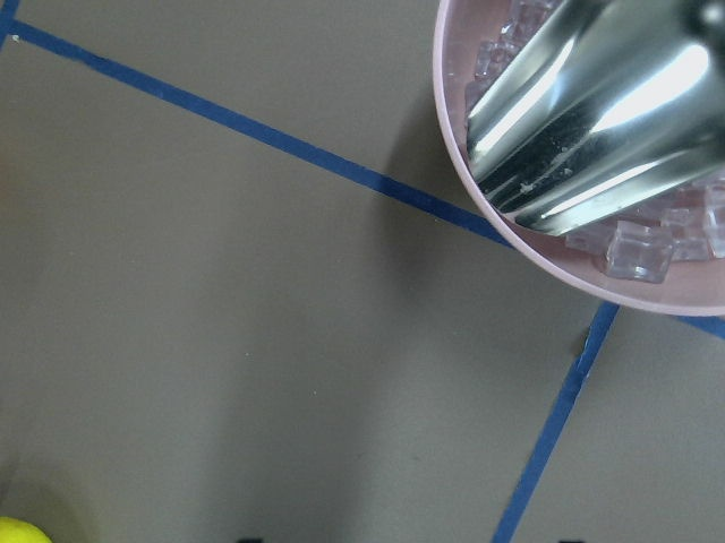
**Question:** In this image, which is closer: the point at (x=16, y=337) or the point at (x=438, y=83)? Return JSON.
**Answer:** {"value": "point at (x=438, y=83)"}

**Question:** Looking at this photo, what's the depth of the point at (x=111, y=166)? Answer in millimetres. Return JSON.
**Answer:** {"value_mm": 319}

**Question:** Depth to the point at (x=389, y=390), please. Answer in millimetres. Return JSON.
**Answer:** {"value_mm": 308}

**Question:** So how far away from us is the point at (x=708, y=293) in this picture? Answer in millimetres. Return JSON.
**Answer:** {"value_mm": 220}

**Question:** How far is the point at (x=42, y=494) from where the picture was taken? Answer in millimetres. Return JSON.
**Answer:** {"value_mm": 325}

**Question:** the depth at the point at (x=291, y=226)? Answer in millimetres. Return JSON.
**Answer:** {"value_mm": 311}

**Question:** If you measured straight from the point at (x=16, y=337) to the point at (x=291, y=226) with a ruler, what would you get? Answer in millimetres. Return JSON.
**Answer:** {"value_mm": 187}

**Question:** I need the actual distance from the point at (x=389, y=390) to the point at (x=438, y=83), not the on-screen one. Answer in millimetres. Return JSON.
**Answer:** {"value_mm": 176}

